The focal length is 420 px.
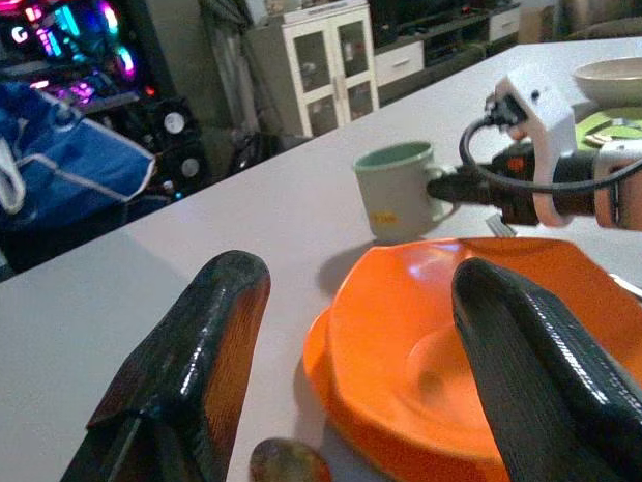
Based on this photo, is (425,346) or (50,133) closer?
(425,346)

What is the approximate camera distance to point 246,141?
925mm

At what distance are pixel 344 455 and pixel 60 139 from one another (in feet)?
2.264

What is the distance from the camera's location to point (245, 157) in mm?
935

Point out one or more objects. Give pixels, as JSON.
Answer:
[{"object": "orange bowl", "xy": [455, 364]}]

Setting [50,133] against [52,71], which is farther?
[52,71]

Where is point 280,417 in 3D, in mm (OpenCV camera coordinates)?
(-27, 117, 280)

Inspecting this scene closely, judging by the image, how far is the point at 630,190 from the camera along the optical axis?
26.0 centimetres

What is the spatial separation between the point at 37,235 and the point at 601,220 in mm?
753

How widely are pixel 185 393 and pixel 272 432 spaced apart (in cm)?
23.7

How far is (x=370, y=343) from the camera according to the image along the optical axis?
0.276 meters

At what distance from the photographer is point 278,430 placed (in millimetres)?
272

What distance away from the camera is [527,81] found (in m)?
0.285

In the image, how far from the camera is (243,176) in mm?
721

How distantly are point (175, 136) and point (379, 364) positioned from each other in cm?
86.4

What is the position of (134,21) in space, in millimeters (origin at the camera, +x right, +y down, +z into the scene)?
(-463, -545, 1041)

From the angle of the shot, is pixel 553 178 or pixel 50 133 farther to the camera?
pixel 50 133

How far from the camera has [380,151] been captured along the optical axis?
0.434 m
